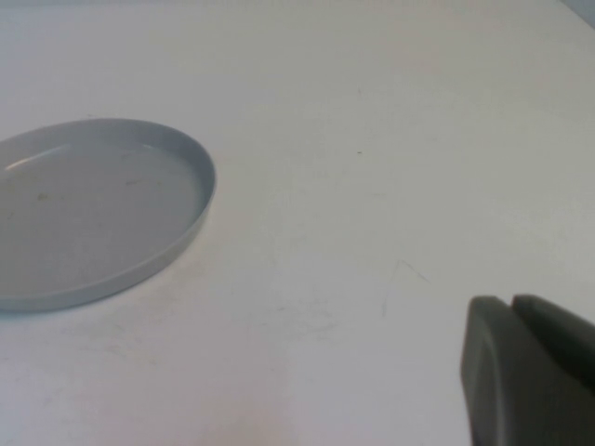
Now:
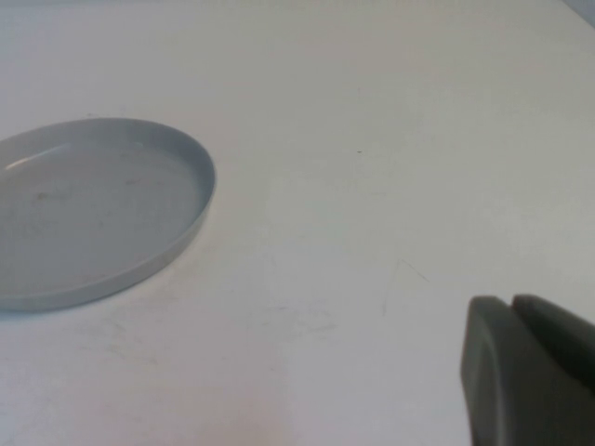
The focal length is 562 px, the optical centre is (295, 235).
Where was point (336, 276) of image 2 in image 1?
[336, 276]
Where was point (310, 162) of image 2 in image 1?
[310, 162]
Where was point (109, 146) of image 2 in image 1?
[109, 147]
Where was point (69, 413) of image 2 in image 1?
[69, 413]
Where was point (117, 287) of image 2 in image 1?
[117, 288]
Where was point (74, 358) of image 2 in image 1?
[75, 358]
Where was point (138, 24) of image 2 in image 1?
[138, 25]
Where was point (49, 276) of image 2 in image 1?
[49, 277]
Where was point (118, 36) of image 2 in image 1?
[118, 37]
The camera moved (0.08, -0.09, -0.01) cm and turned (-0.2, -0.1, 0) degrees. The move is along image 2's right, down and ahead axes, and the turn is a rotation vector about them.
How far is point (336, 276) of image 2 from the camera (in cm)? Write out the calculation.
Match in image 1: (336, 276)
Lens distortion: small
Corrected for the turn = (336, 276) rotated by (0.2, 0.1, 0) degrees = (337, 274)
Shift in y = 274 − 276 = -2 px, too small to triangulate
Depth by eye ≈ 37.3 cm
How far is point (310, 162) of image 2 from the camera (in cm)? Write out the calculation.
Match in image 1: (310, 162)
Lens distortion: small
Corrected for the turn = (310, 162) rotated by (0.2, 0.1, 0) degrees = (311, 160)
Shift in y = 160 − 162 = -2 px, too small to triangulate
Depth by eye ≈ 47.9 cm
